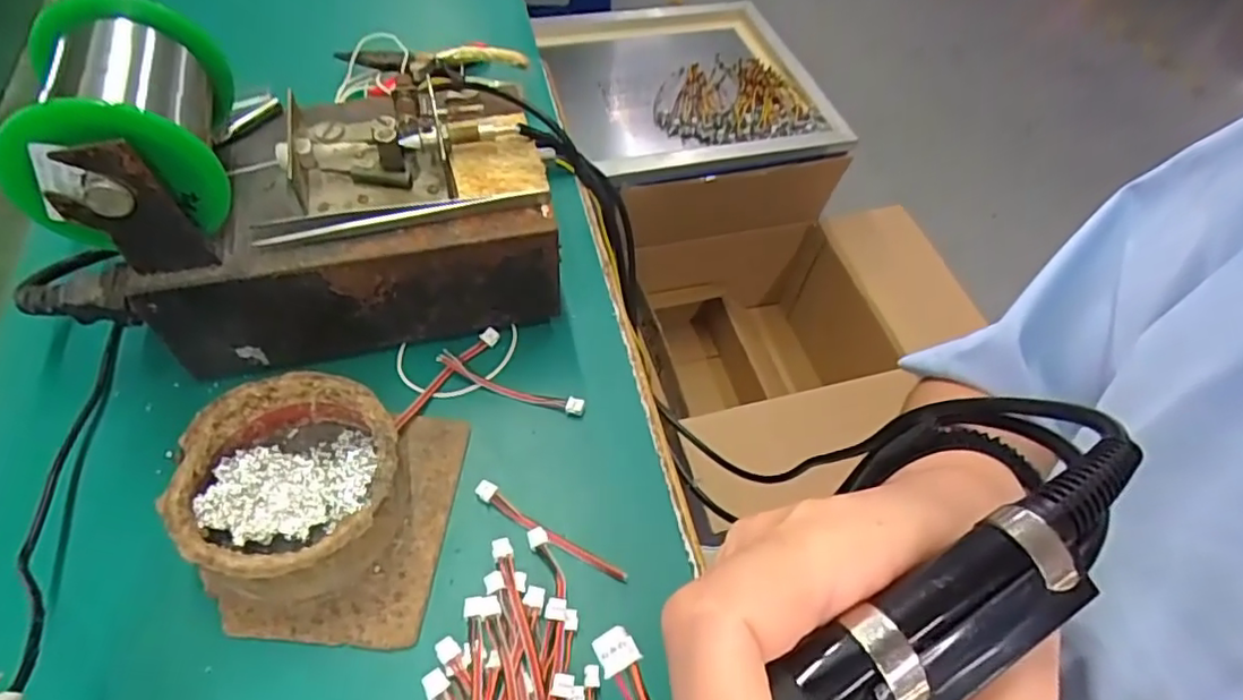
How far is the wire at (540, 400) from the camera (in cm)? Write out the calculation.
Edges: (438, 357), (583, 413)
Physical size ≈ 7.6 cm
Apparent size = √((583 - 438)² + (413 - 357)²) = 155 px
Focal length ≈ 680 px
Depth = focal length × physical size / apparent size = 680 × 7.6 / 155 = 33.3 cm
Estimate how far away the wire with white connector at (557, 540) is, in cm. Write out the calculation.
Edges: (477, 485), (626, 580)
Physical size ≈ 7.7 cm
Apparent size = √((626 - 477)² + (580 - 485)²) = 177 px
Depth = focal length × physical size / apparent size = 680 × 7.7 / 177 = 29.6 cm
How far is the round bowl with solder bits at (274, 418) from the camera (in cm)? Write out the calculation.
Edges: (157, 501), (406, 501)
Physical size ≈ 10.2 cm
Apparent size = 406 - 157 = 249 px
Depth = focal length × physical size / apparent size = 680 × 10.2 / 249 = 27.9 cm
